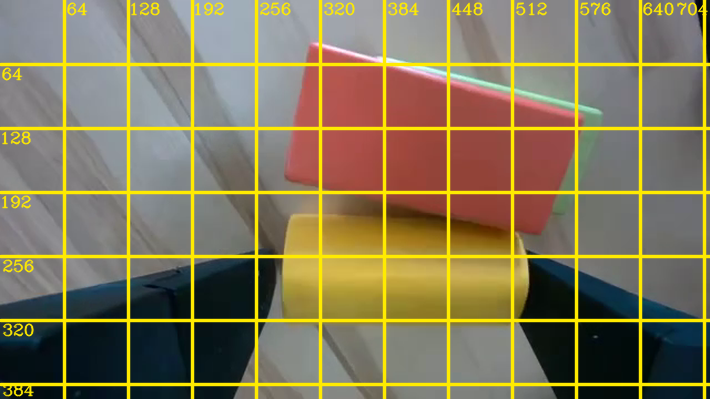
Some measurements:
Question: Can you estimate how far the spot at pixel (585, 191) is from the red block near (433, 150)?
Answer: roughly 6.8 cm

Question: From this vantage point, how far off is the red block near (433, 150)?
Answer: The red block near (433, 150) sits about 7.9 cm away.

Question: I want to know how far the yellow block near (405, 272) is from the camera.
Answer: 8.5 cm.

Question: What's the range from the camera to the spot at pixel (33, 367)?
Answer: Roughly 3.6 cm.

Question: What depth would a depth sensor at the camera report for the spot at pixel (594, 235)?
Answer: The spot at pixel (594, 235) sits about 12.0 cm away.

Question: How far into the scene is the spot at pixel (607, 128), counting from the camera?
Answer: 11.0 cm or so.

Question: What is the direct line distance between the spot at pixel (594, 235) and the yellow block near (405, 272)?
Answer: They're about 7.7 cm apart.

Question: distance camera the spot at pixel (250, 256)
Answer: Roughly 9.6 cm.

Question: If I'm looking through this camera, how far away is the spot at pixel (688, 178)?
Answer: Roughly 11.6 cm.

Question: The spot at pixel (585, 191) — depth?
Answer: I'd estimate 11.5 cm.

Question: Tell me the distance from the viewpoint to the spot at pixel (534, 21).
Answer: Estimated at 10.0 cm.

